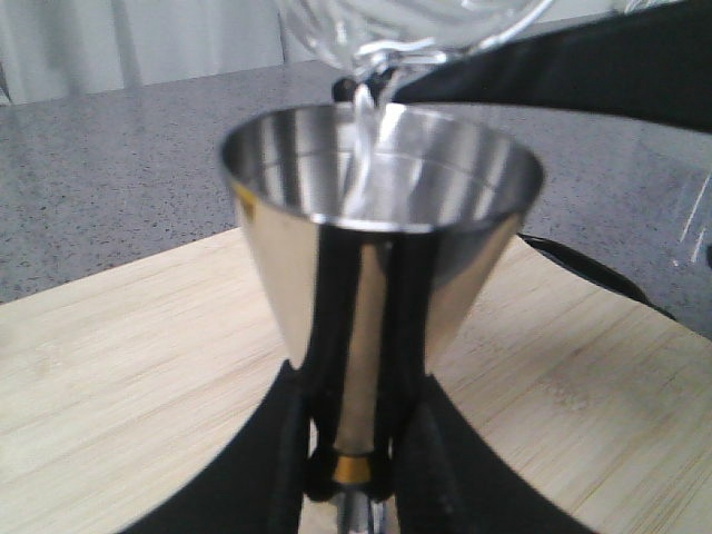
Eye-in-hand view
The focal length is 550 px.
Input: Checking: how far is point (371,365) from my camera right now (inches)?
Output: Close to 3.2 in.
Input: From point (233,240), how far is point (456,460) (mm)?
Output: Somewhere around 247 mm.
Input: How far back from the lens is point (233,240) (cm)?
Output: About 30.6 cm from the camera.
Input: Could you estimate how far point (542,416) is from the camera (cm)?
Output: Roughly 21.7 cm.
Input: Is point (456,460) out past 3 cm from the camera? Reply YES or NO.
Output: YES
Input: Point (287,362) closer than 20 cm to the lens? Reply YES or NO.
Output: YES
